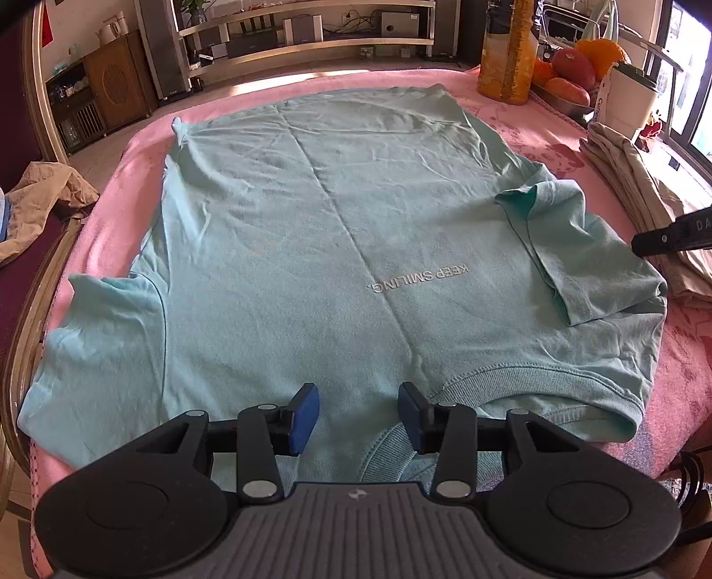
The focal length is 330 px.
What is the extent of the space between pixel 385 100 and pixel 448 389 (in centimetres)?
39.6

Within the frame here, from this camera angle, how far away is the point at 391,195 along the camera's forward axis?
256mm

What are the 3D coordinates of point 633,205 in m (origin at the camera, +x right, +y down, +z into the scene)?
(0.286, -0.113, 0.244)

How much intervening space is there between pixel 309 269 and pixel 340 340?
5.8cm

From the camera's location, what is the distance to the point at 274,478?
0.065 metres

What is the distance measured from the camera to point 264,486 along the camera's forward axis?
2.42 inches

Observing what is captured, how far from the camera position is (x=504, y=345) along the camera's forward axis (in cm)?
17.7

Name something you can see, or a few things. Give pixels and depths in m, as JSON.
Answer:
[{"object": "tee", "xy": [311, 231], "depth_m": 0.234}]

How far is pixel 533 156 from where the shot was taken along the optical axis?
31.4cm

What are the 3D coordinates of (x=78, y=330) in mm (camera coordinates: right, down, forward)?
(-215, 13, 185)

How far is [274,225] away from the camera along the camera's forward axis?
240mm

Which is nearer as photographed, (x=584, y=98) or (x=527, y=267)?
(x=527, y=267)

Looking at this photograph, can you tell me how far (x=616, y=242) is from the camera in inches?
8.07

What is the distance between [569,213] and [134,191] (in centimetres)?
44.0

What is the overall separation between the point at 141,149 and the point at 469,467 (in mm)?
535

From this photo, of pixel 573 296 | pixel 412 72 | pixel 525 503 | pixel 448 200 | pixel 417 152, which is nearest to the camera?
pixel 525 503

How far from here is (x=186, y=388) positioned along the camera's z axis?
0.165 meters
